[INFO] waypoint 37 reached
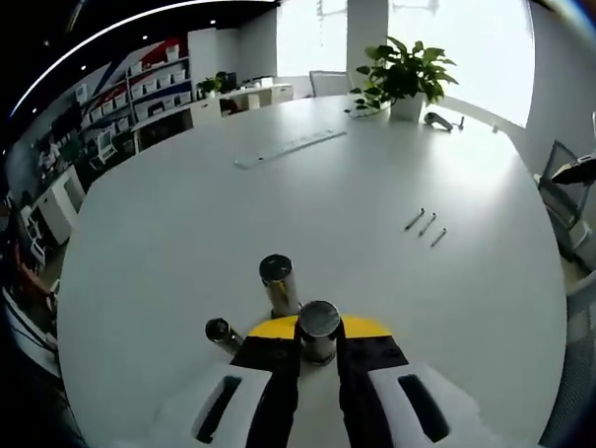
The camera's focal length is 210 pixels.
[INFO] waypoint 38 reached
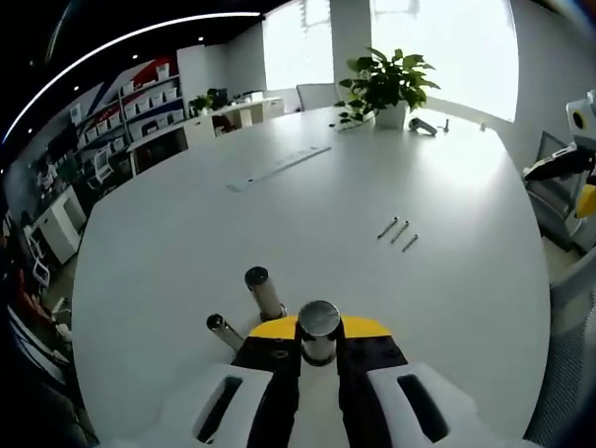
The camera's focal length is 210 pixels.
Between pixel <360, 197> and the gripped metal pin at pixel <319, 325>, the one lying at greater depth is pixel <360, 197>.
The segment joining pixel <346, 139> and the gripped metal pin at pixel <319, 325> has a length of 24.4 inches.
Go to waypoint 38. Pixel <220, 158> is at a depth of 23.3 inches.
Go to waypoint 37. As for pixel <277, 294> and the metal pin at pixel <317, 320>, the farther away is pixel <277, 294>.
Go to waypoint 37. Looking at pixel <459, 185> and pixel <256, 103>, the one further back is pixel <256, 103>.
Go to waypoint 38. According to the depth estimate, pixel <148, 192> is 19.1 inches from the camera.
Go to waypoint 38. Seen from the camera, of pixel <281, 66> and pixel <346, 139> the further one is pixel <281, 66>.
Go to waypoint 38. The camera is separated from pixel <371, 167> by 17.0 inches.
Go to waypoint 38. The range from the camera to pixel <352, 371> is 2.3 inches.
